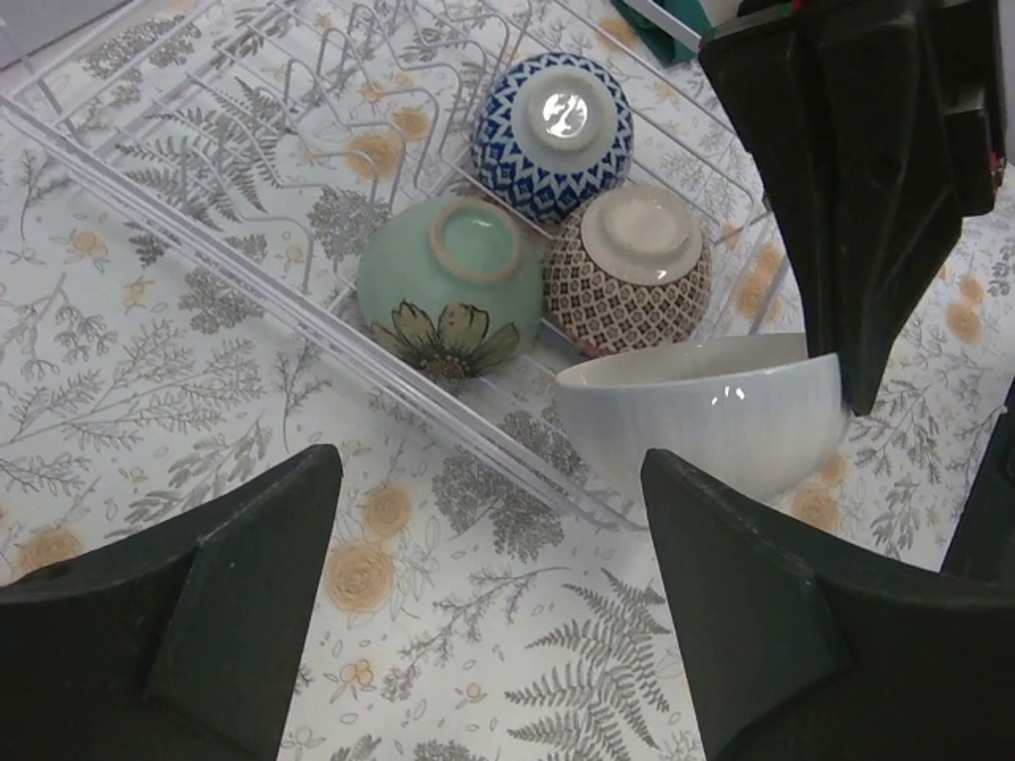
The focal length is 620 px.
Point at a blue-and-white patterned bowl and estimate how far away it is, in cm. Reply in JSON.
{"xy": [555, 127], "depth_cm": 39.0}
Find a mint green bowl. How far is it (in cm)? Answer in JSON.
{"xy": [449, 278], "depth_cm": 33.8}
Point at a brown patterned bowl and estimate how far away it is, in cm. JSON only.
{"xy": [628, 260], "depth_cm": 36.4}
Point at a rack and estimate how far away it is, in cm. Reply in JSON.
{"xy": [360, 87], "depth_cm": 46.1}
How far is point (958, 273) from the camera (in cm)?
57.1
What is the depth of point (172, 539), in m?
0.088
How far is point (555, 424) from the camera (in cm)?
42.0
